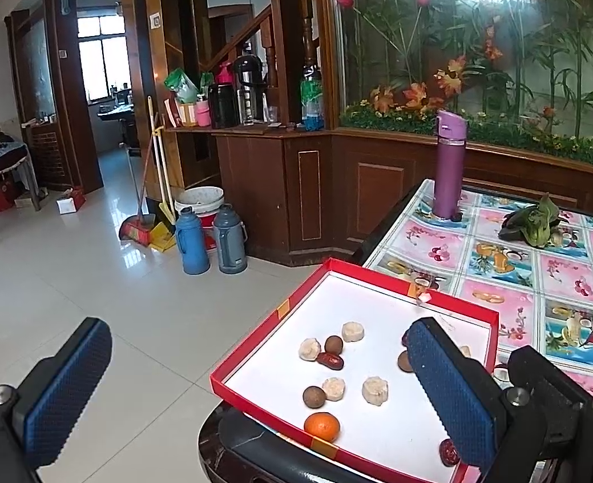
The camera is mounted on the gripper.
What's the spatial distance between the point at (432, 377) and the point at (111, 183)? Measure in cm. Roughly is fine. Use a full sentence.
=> The point at (111, 183) lies at a distance from the point at (432, 377) of about 399 cm.
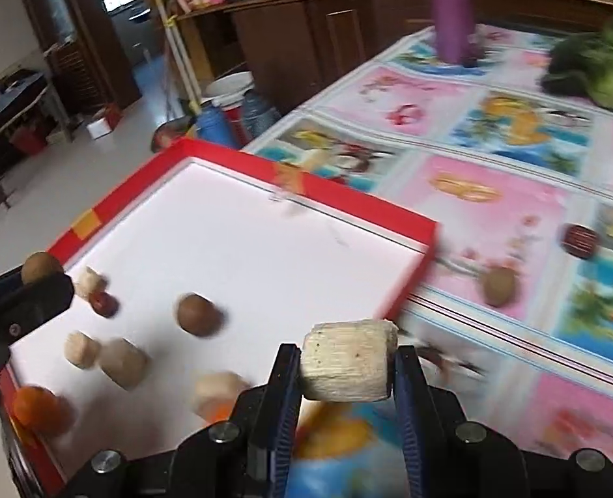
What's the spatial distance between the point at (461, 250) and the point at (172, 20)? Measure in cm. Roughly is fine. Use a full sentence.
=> The point at (172, 20) lies at a distance from the point at (461, 250) of about 205 cm.
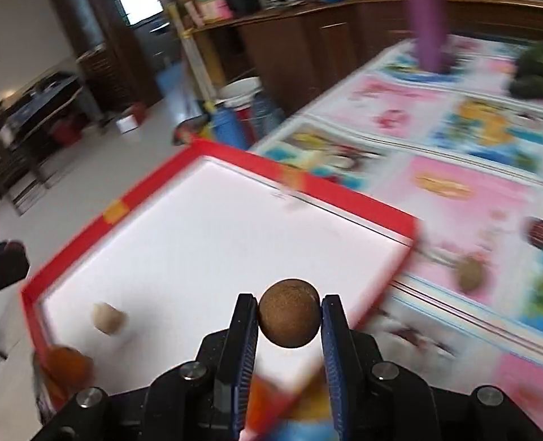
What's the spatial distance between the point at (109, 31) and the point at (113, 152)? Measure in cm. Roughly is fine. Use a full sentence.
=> The point at (113, 152) lies at a distance from the point at (109, 31) of about 136 cm.
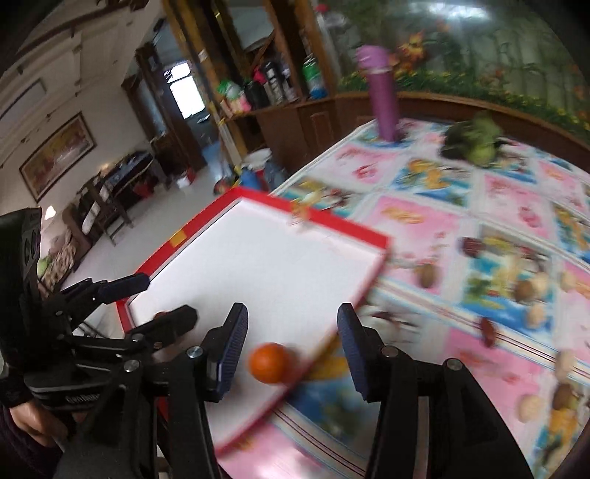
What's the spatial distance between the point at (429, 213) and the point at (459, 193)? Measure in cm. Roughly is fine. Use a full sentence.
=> The point at (459, 193) lies at a distance from the point at (429, 213) of about 8 cm.
